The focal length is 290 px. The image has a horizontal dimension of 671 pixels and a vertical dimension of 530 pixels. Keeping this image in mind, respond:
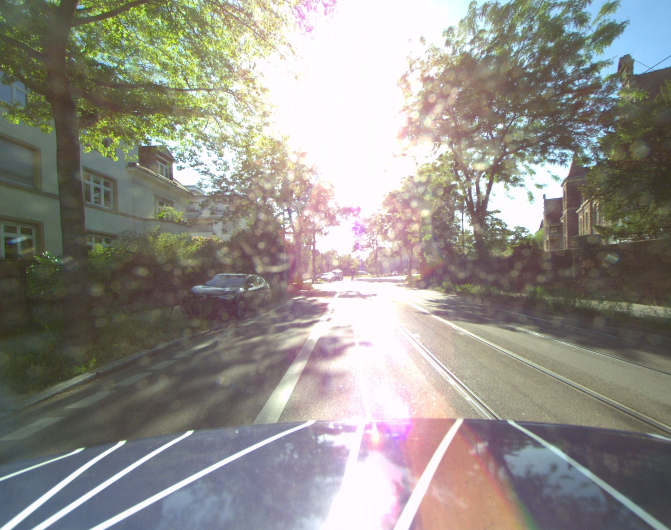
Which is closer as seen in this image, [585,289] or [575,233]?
[585,289]

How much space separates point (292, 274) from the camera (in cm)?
4066

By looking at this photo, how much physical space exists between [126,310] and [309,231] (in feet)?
100

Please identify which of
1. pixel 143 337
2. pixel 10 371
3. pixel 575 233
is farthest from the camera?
pixel 575 233

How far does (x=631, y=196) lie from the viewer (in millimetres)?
12566

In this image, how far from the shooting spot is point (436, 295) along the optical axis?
740 inches

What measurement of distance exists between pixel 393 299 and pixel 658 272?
10.8m

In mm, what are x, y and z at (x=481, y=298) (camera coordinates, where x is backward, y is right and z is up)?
(-14306, 7691, -1755)

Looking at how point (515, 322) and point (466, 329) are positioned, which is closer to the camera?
point (466, 329)

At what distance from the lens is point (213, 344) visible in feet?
24.6

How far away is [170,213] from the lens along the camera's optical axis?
22930mm

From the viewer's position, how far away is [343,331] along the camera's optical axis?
817 centimetres

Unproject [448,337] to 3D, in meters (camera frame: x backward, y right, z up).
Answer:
(-6.89, 2.88, -1.81)

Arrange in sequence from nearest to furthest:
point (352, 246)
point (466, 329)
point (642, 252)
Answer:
point (466, 329) → point (642, 252) → point (352, 246)

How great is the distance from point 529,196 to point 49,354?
20.9 meters

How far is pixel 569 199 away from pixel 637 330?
60531 millimetres

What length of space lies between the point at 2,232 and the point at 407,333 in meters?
15.9

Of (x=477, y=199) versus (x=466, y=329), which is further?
(x=477, y=199)

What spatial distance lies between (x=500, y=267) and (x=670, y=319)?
13.9m

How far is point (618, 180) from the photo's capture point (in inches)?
484

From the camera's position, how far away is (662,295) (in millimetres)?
8453

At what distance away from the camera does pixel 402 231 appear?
135 ft

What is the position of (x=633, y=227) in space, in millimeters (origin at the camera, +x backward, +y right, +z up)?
(-15262, 17526, 2224)
